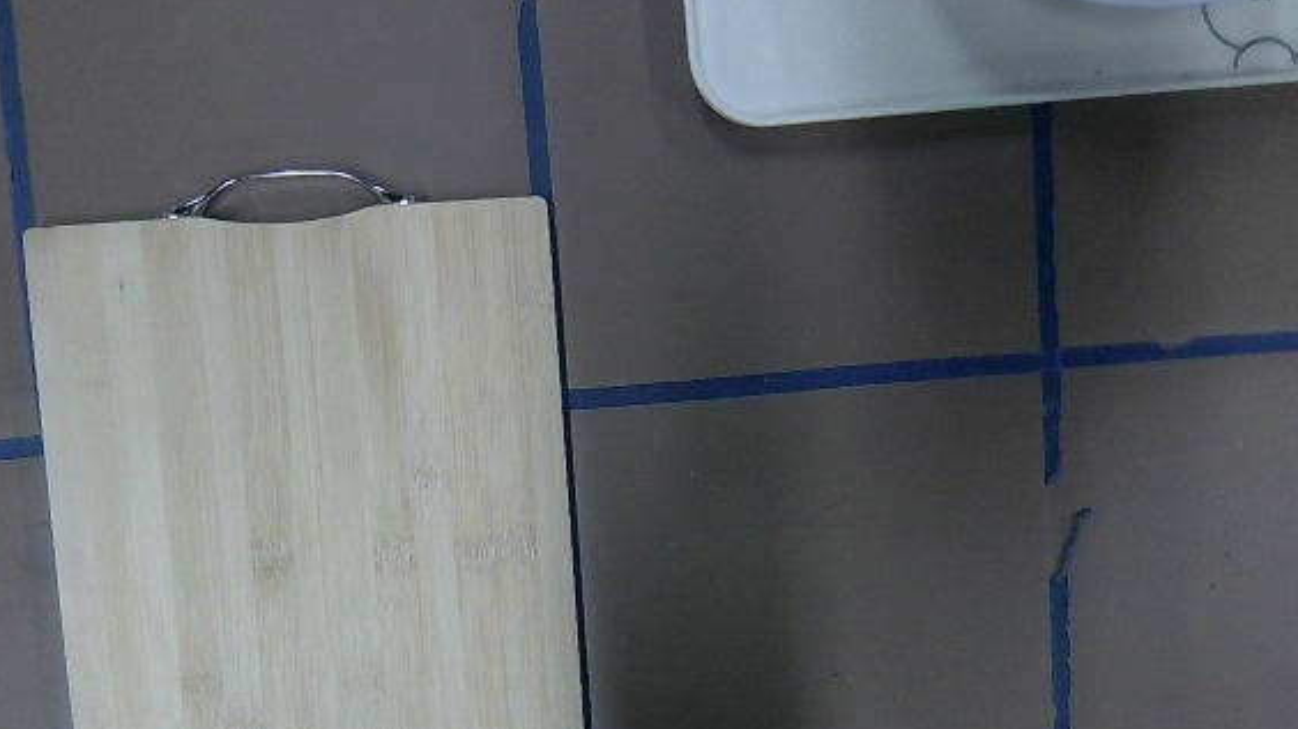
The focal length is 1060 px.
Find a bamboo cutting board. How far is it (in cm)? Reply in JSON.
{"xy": [307, 553], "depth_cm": 50.6}
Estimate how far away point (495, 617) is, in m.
0.511
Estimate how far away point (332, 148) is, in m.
0.496
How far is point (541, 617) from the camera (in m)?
0.511
